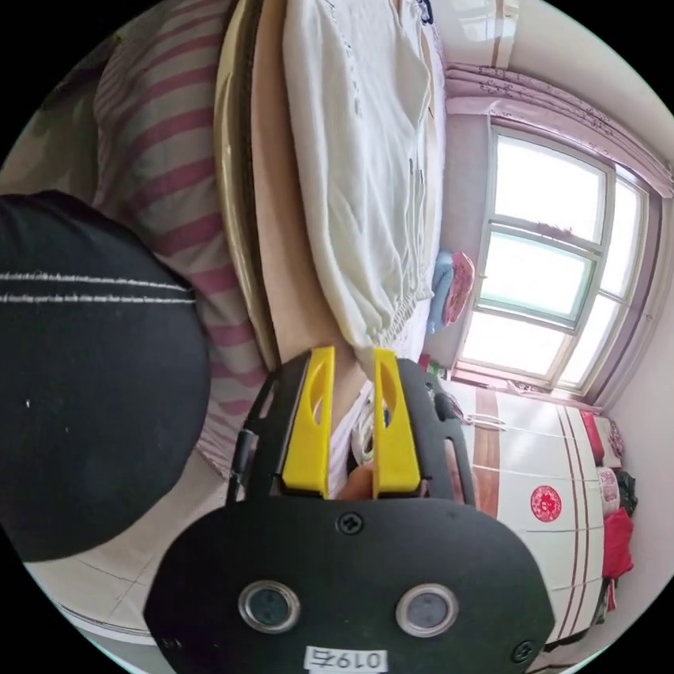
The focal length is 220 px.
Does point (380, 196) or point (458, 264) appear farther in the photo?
point (458, 264)

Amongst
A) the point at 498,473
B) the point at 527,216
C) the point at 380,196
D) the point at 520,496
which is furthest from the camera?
the point at 527,216

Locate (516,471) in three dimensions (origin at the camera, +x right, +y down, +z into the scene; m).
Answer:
(2.001, 1.470, 1.692)

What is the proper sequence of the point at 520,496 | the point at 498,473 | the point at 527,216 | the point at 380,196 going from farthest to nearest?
1. the point at 527,216
2. the point at 498,473
3. the point at 520,496
4. the point at 380,196

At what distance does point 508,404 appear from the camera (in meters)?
2.563

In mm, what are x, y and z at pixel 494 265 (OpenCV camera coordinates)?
(2249, -1070, 2660)

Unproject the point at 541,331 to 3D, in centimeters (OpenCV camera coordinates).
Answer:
(324.0, -15.4, 263.2)

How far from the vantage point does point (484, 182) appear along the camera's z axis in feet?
6.507

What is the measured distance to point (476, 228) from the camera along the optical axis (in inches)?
91.14

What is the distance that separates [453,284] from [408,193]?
2.175 meters

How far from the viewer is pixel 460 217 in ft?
7.633

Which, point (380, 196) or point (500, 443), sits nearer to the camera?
point (380, 196)

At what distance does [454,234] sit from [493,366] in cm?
235.1

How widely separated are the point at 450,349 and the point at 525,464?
2.035 meters

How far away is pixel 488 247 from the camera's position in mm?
2482

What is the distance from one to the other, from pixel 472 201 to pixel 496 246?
0.797m

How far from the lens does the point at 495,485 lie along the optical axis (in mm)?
1626

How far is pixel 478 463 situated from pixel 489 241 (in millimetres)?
2816

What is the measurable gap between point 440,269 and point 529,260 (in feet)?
5.647

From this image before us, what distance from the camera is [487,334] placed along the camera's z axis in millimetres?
3130

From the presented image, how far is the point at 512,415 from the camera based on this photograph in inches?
94.23

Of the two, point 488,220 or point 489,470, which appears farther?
point 488,220

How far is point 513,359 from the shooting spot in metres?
3.066
